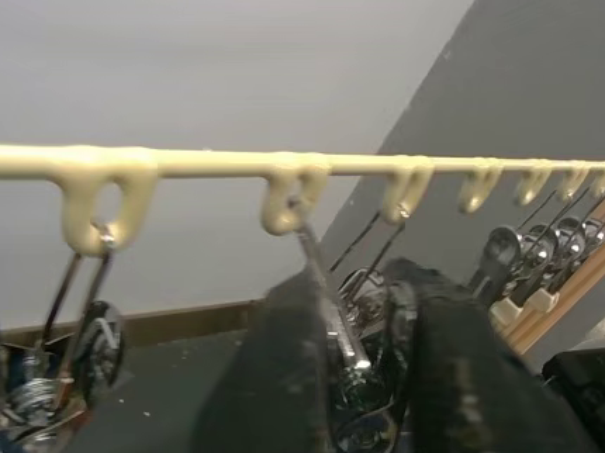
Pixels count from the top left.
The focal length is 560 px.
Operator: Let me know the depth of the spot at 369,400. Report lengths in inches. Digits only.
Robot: 3.4
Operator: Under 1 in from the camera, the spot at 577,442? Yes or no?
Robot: no
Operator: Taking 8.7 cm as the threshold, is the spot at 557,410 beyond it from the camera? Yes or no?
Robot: no
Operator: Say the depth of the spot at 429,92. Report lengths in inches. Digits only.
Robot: 42.0
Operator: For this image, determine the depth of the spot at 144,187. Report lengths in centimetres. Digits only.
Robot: 9.2
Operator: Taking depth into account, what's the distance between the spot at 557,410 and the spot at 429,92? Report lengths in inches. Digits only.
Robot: 41.8
